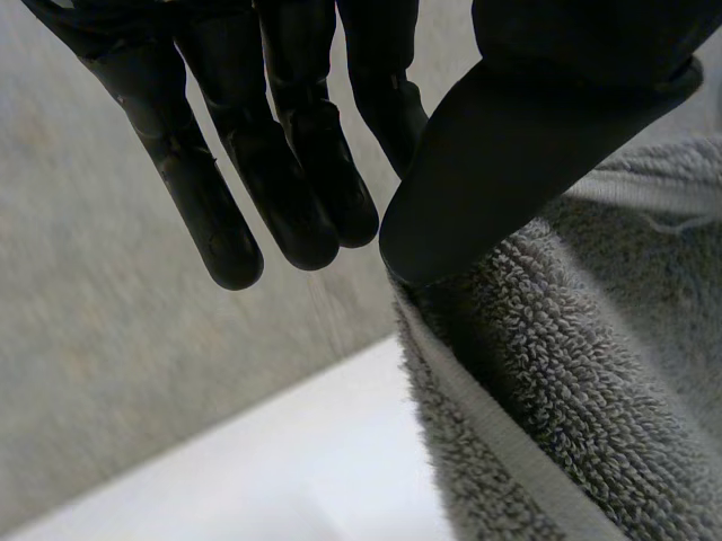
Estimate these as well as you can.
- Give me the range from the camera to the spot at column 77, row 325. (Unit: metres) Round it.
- Roughly 0.51 m.
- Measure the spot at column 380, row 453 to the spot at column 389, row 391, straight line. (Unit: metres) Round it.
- Roughly 0.11 m.
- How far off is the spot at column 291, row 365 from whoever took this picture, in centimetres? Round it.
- Roughly 63 cm.
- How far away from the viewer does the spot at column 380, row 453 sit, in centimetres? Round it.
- Roughly 43 cm.
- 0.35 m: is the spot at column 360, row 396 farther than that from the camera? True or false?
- True.
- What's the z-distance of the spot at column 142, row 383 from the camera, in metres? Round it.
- Roughly 0.55 m.
